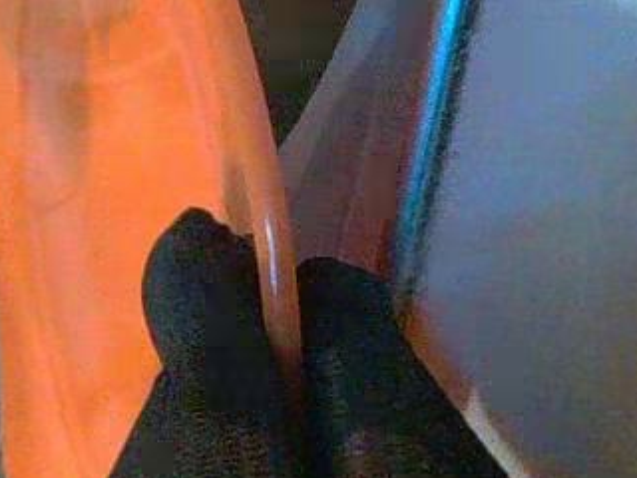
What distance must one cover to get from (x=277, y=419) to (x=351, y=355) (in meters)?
0.012

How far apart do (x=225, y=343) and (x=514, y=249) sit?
0.153ft

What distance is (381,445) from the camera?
0.224ft

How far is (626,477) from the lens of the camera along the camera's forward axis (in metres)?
0.090

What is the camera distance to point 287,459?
2.66 inches

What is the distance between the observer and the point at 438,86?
12.3 cm

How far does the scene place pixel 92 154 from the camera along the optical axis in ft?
0.661

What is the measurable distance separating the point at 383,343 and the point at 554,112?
4.0cm

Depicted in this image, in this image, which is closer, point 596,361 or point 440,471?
point 440,471

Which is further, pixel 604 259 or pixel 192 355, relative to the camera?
pixel 604 259

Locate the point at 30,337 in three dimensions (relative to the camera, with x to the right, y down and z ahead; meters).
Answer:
(-0.095, 0.033, 0.254)

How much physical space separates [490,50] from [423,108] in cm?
1.5

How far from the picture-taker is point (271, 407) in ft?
0.233

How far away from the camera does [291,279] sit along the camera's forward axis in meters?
0.085

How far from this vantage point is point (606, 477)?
92 mm

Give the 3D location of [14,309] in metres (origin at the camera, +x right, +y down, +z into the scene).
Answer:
(-0.103, 0.024, 0.259)

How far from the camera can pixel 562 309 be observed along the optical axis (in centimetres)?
9.9

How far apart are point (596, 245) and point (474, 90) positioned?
3.1 centimetres

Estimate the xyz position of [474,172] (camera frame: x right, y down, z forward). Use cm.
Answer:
(2.2, -0.9, 11.6)
